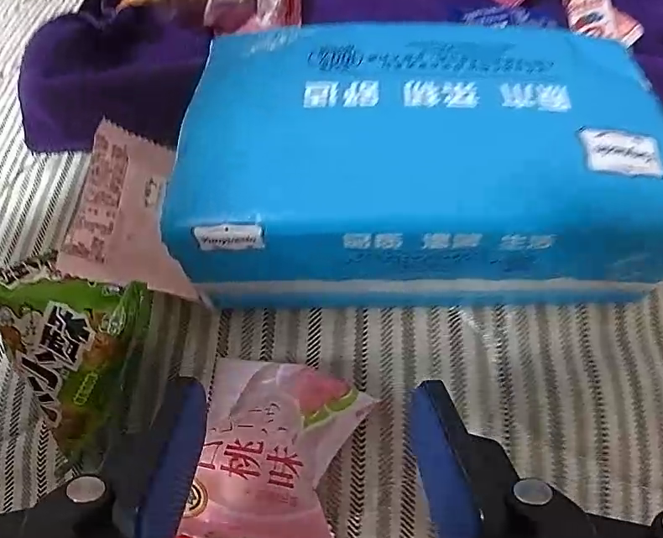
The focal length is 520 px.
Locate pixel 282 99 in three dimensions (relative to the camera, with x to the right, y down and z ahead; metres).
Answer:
(-0.014, -0.049, 0.145)

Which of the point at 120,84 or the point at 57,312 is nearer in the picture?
the point at 57,312

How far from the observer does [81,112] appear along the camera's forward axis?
0.682 ft

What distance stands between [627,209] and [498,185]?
0.037m

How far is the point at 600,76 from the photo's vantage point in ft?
0.465

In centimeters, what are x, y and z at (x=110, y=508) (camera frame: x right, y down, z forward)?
(-3.5, 3.9, 7.1)

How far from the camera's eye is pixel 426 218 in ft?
0.415

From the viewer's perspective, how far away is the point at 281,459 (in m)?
0.127

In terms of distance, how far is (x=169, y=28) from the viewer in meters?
0.259

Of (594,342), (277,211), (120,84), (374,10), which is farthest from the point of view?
(374,10)

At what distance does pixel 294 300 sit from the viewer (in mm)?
170

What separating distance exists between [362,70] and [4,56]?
0.287m

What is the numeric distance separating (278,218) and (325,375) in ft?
0.173

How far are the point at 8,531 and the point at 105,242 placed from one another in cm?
10.8

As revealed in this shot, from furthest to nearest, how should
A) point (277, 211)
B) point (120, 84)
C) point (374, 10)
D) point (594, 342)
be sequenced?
point (374, 10) > point (120, 84) > point (594, 342) > point (277, 211)

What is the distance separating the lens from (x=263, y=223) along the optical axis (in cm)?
13.0

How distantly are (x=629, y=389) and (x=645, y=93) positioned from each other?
0.099 m

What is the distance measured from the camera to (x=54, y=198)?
21.7cm

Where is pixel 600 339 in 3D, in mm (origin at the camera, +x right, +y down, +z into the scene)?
(95, 25, 164)

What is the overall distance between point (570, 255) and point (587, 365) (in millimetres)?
50

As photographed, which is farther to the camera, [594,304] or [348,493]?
[594,304]

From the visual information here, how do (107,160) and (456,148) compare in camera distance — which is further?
(107,160)

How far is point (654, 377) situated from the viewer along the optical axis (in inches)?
6.07
